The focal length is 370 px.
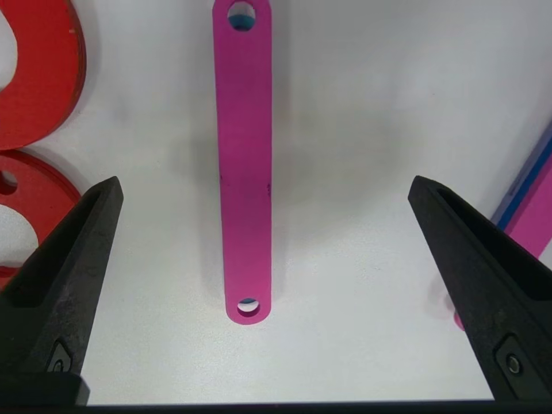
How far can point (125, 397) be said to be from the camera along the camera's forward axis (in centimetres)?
17.8

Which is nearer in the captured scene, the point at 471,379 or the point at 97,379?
the point at 97,379

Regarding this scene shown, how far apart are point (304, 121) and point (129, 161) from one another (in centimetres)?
7.0

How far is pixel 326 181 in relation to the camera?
156mm

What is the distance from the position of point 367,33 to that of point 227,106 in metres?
0.058

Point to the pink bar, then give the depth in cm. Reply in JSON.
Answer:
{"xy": [244, 161], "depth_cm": 13.6}

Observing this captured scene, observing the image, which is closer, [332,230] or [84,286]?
[84,286]

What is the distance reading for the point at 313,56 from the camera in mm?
138

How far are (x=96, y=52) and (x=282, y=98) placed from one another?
0.069 m

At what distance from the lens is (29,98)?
12.0cm

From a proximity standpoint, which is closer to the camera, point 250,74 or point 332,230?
point 250,74

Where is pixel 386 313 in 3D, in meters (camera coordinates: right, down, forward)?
(0.052, 0.051, 0.184)

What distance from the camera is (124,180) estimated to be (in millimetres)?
142

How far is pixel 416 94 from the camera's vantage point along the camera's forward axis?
0.149 m

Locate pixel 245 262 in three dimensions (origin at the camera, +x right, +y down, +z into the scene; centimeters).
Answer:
(-1.3, 2.3, 15.1)

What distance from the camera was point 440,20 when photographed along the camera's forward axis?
0.141 m

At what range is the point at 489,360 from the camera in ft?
0.295

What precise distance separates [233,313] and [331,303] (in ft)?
0.156
